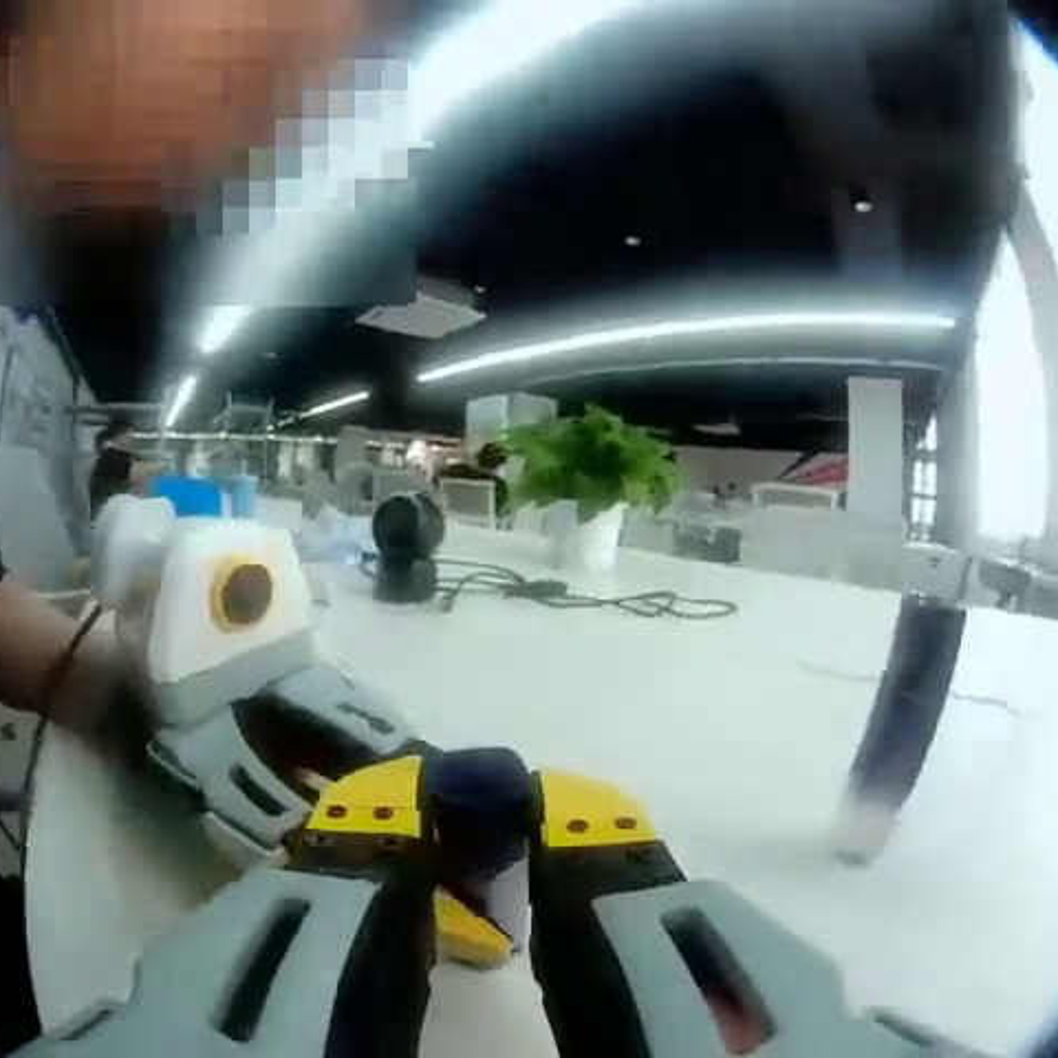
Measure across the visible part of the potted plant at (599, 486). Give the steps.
Real size ~ 28.3 cm
Edge pixels: (535, 505), (673, 465)
Size in pixels = sqrt((673 - 535)**2 + (505 - 465)**2) = 144 px
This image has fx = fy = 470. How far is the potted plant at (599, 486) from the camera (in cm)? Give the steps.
Depth = focal length * real size / size in pixels = 470 * 28.3 / 144 = 92.4 cm
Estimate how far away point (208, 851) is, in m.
0.139
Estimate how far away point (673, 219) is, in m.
2.285
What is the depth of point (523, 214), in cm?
250.9
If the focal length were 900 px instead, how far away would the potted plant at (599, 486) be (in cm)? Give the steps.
Depth = focal length * real size / size in pixels = 900 * 28.3 / 144 = 176.9 cm
